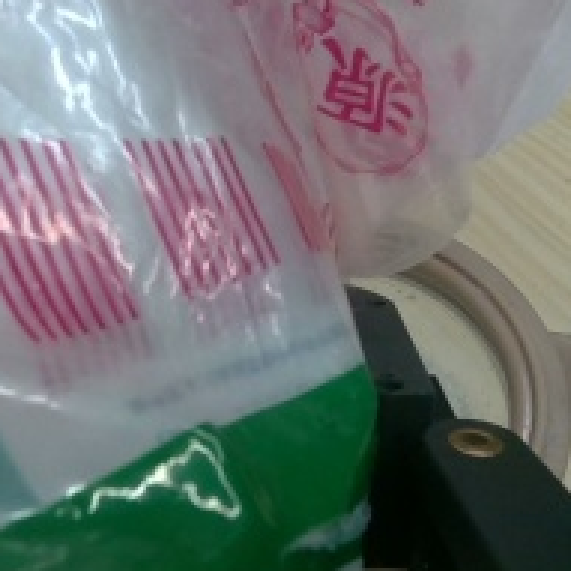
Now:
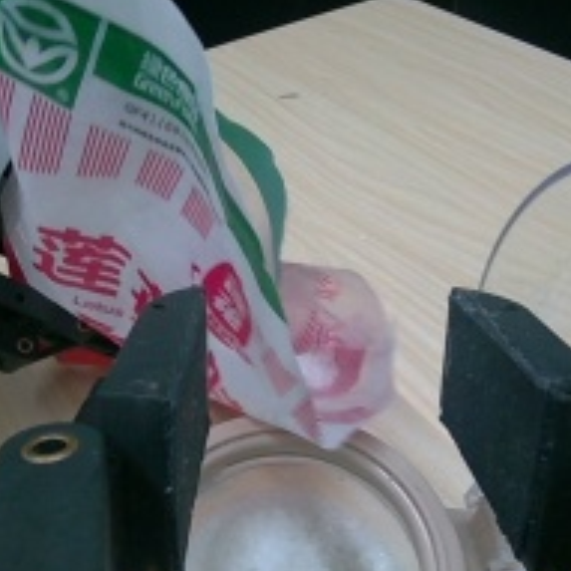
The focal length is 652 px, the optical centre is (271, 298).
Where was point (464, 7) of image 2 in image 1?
out of view
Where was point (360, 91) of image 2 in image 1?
out of view
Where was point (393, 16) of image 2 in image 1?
out of view
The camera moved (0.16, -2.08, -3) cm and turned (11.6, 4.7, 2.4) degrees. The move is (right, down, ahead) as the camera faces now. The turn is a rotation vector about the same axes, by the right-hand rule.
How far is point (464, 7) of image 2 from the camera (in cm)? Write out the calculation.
Same point in image 1: out of view, so can't triangulate
Depth by eye ≈ 151.8 cm
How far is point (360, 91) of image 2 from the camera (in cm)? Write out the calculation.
Same point in image 1: out of view, so can't triangulate
Depth by eye ≈ 49.2 cm
